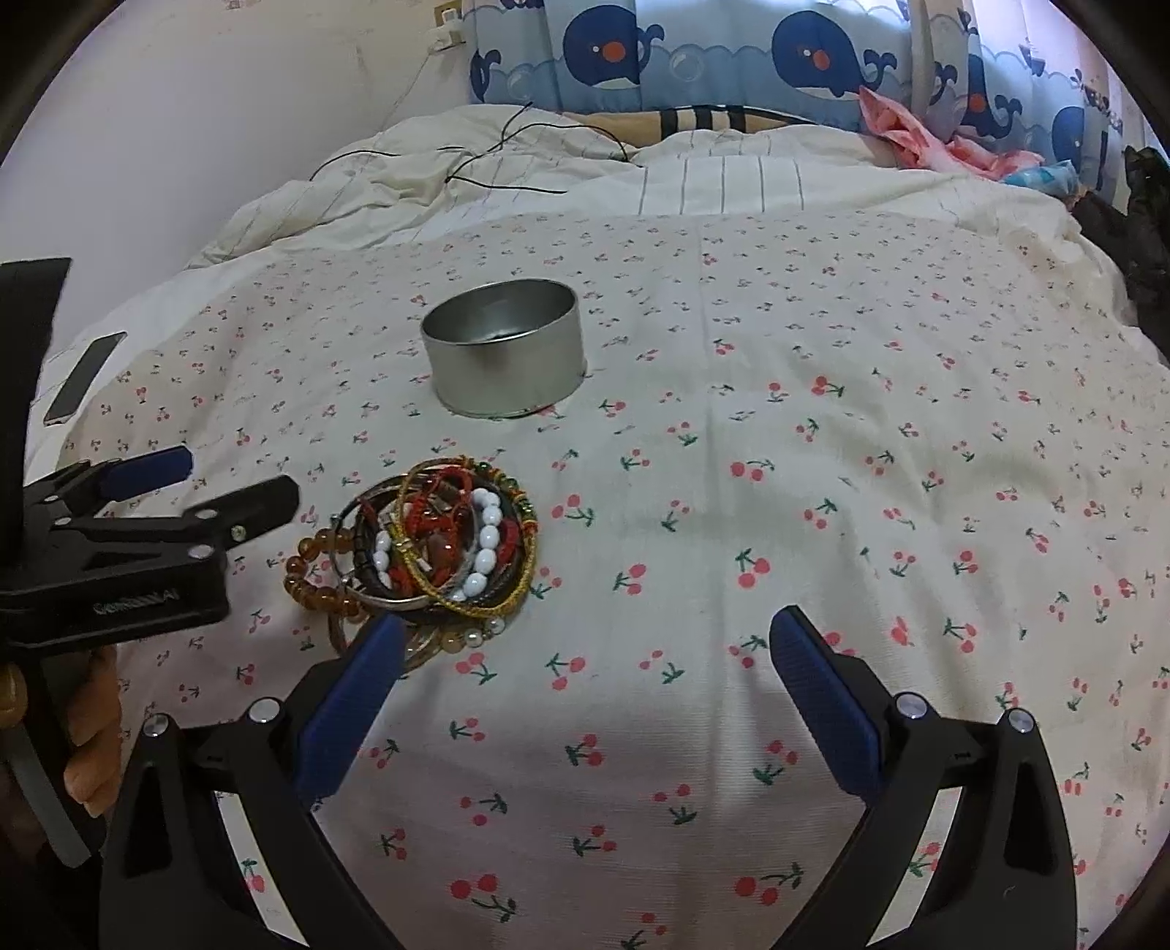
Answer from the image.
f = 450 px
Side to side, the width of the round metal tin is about 0.089 m.
